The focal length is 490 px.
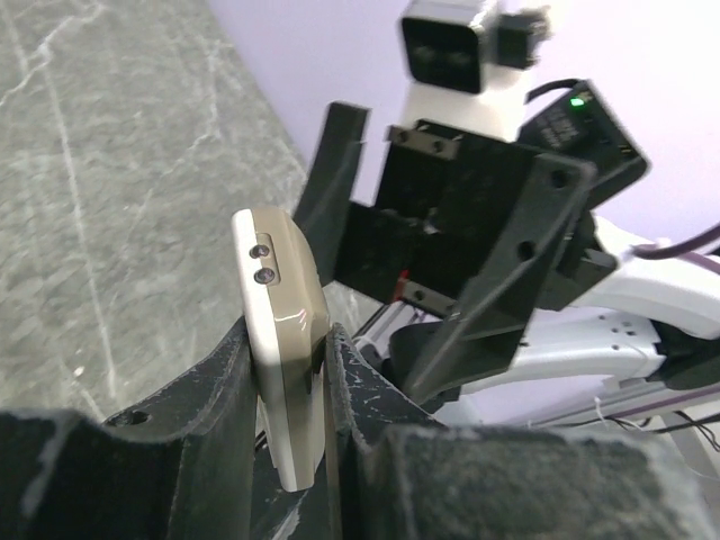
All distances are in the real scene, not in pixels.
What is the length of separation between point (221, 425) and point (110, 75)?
1.832ft

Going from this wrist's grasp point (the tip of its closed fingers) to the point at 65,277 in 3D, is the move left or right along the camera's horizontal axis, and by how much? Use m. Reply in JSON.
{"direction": "left", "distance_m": 0.215}

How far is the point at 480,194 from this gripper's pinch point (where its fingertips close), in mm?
131

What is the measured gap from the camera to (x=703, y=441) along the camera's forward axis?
0.682 m

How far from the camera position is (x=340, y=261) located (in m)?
0.282

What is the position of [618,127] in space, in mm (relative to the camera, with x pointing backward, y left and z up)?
(-271, -137, 76)

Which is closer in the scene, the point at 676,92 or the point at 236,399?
the point at 236,399

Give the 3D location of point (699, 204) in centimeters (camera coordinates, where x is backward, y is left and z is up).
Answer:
(-65.3, -42.9, 8.4)

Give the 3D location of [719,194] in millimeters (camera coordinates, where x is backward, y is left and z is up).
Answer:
(-644, -446, 95)

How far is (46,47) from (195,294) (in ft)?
0.951

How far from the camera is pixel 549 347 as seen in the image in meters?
0.495

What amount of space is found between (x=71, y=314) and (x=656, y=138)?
2.280 ft

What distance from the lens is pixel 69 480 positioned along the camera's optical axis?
1.46 inches

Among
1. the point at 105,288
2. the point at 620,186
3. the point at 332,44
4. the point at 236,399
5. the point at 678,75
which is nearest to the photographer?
the point at 236,399

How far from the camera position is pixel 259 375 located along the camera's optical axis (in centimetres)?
11.9

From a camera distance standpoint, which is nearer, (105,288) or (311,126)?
(105,288)

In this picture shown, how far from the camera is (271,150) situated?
0.721 meters

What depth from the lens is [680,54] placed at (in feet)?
2.016

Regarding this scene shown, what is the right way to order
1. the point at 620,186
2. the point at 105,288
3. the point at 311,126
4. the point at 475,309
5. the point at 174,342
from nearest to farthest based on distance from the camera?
the point at 475,309
the point at 620,186
the point at 105,288
the point at 174,342
the point at 311,126

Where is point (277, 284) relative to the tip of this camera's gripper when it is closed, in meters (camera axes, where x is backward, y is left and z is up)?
(0.031, 0.000, 0.015)

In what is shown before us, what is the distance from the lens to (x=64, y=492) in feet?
0.120

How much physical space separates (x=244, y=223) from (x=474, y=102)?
164 millimetres

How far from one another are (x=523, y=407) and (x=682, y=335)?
1.087 feet

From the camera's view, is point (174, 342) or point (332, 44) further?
point (332, 44)

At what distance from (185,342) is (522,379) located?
1.101 feet

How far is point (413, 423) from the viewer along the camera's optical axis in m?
0.078

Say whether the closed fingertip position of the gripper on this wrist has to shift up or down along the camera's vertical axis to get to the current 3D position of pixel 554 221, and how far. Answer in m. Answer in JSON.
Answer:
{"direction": "up", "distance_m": 0.038}
